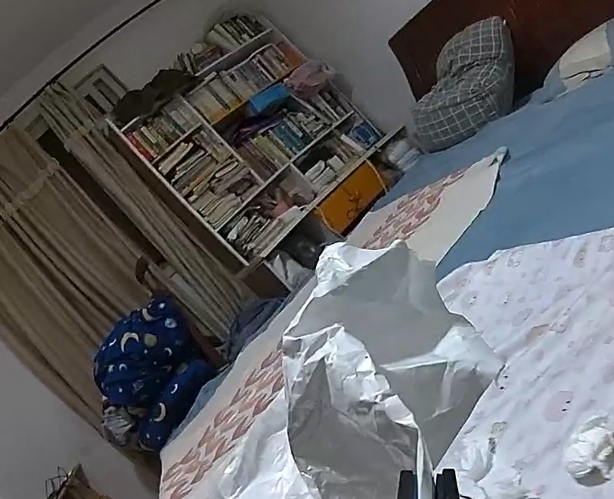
Need depth of point 354,55 from the camera.
2.83 m

For this image, is the camera closer to point 518,103 or not, when compared with point 156,87?
Yep

Estimate the camera's range to point 610,105.
0.94 m

Is the distance from the camera to point 221,415 greater than the distance to point 236,177?
Nope

What's the depth to point 325,42?
2.92 m

Distance between point 354,55 and point 325,42 please
0.25 m

How far do you reckon point 236,177 is from point 221,415?
1.72 m

